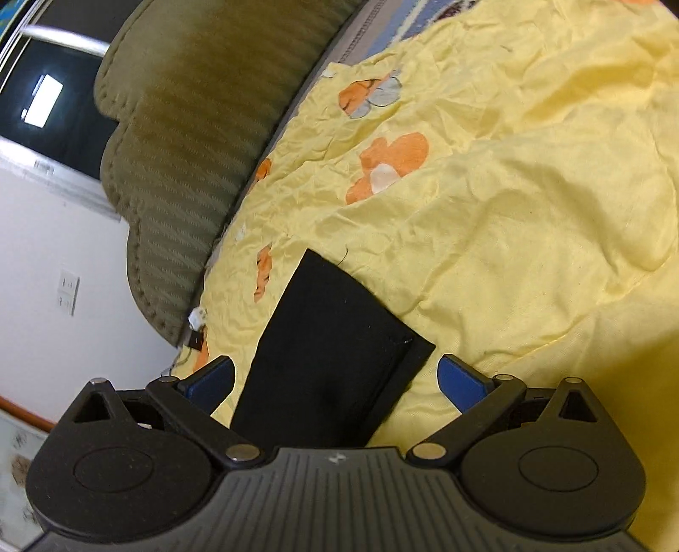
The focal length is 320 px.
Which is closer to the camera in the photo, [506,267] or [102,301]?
[506,267]

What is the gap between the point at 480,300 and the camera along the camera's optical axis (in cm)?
13.9

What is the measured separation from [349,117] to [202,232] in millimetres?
859

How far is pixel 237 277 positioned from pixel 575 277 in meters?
0.501

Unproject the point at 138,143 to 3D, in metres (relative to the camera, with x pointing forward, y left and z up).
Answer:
(0.883, 0.708, 0.502)

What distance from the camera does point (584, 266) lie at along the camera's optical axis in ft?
0.321

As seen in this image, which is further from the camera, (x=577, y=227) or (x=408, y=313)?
(x=408, y=313)

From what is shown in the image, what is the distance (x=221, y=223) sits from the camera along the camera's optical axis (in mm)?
1107

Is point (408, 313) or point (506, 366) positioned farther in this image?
point (408, 313)

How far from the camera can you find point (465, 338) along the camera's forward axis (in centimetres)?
13.9

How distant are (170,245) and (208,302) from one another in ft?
1.729

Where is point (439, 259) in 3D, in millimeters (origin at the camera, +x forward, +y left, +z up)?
(165, -56, 14)

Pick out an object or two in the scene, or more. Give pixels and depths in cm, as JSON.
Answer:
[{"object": "pants", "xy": [335, 361], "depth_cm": 21.2}, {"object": "quilt", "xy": [531, 212], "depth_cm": 12.1}]

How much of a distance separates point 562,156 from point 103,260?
1342mm

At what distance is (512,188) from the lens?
124 mm

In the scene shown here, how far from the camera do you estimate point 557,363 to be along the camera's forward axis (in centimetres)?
9.7

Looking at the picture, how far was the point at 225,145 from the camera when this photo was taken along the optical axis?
101.9cm

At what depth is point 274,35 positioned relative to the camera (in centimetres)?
93.7
